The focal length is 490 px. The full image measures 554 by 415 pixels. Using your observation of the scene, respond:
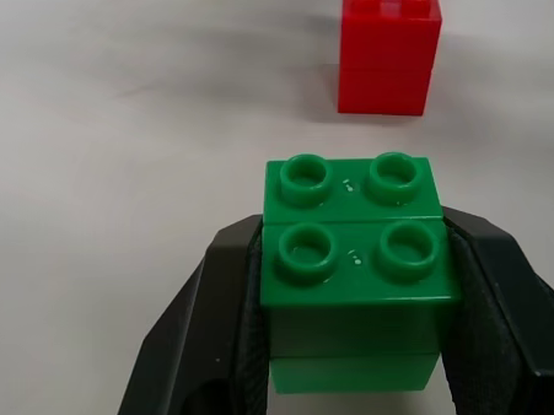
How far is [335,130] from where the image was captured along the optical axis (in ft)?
0.575

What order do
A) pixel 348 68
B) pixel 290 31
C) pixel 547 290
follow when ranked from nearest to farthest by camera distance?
pixel 547 290 < pixel 348 68 < pixel 290 31

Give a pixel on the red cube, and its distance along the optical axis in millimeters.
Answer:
(388,22), 155 millimeters

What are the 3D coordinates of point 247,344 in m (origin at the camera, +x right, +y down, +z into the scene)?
(-0.004, 0.018, 0.063)

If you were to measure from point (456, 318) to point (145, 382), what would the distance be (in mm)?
48

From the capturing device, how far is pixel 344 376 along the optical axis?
9.3cm

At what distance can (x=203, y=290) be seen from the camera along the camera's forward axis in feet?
0.228

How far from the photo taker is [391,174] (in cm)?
9.2

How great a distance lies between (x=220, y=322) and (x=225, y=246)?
17mm

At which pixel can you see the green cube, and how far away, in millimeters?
(355, 274), 77 millimeters

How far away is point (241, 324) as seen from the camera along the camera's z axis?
2.50 inches

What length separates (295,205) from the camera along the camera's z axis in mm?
88

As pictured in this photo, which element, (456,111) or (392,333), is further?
(456,111)

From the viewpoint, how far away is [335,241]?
0.077 m

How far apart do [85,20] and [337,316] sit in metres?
0.221

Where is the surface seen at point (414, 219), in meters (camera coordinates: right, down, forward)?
(0.024, 0.002, 0.084)

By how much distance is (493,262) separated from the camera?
0.226 feet

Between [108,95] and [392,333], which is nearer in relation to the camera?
[392,333]
